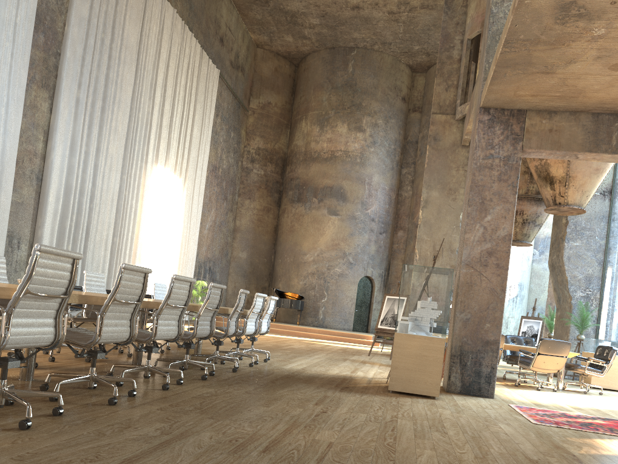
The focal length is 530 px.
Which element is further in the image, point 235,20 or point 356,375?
point 235,20

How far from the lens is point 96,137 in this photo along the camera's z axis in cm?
1230

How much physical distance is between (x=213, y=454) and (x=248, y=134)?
20.9 metres

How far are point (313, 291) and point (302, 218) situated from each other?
9.84 ft

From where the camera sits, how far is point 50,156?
10.8 meters

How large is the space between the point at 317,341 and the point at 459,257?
371 inches

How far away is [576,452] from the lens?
3.93 m

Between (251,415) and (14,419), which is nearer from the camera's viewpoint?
(14,419)

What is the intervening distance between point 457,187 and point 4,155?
33.9ft

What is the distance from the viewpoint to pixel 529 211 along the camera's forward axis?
614 inches

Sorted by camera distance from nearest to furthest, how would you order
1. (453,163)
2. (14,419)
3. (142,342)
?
(14,419) → (142,342) → (453,163)

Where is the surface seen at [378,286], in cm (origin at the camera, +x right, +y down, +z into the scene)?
(286, 222, 2175)

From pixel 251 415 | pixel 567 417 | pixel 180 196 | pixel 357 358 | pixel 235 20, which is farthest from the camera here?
pixel 235 20

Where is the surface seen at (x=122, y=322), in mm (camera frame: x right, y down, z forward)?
(-1436, 693, 4041)

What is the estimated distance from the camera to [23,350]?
428cm

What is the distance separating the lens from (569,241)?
1306 centimetres

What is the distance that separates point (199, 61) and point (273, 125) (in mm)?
6329

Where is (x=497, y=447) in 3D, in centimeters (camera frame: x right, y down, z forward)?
(141, 159, 379)

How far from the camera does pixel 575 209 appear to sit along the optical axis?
11.3m

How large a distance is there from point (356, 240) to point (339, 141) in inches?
158

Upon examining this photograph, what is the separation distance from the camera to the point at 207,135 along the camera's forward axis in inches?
723

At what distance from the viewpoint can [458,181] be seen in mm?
14295

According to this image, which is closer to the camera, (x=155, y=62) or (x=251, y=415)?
(x=251, y=415)
